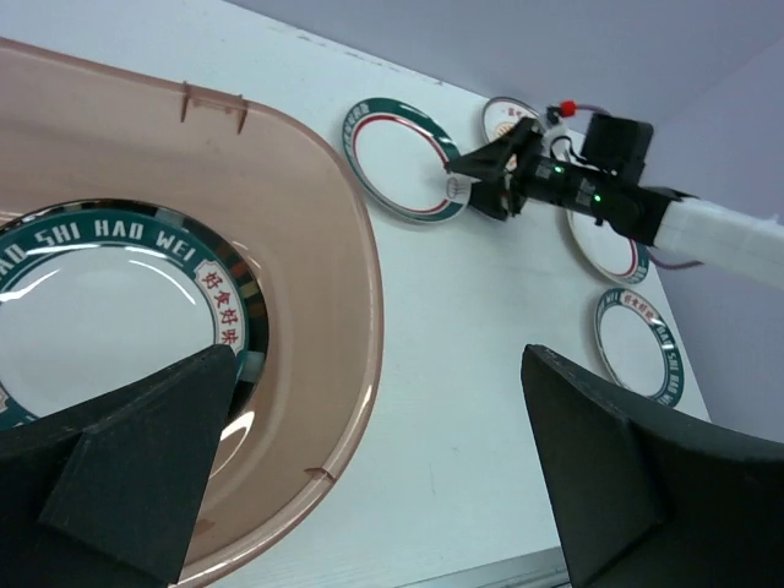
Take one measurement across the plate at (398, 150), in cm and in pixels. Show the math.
True size ~ 19.6 cm
Opposite edges: (365, 100), (445, 220)
Size in pixels = sqrt((445 - 365)**2 + (220 - 100)**2) = 144 px
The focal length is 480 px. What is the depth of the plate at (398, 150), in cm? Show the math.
Distance from the camera = focal length * true size / size in pixels = 480 * 19.6 / 144 = 65.3 cm
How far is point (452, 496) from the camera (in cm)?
49.9
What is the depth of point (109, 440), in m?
0.09
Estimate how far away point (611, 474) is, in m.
0.09
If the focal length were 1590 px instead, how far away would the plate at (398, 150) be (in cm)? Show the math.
Distance from the camera = focal length * true size / size in pixels = 1590 * 19.6 / 144 = 216.4 cm
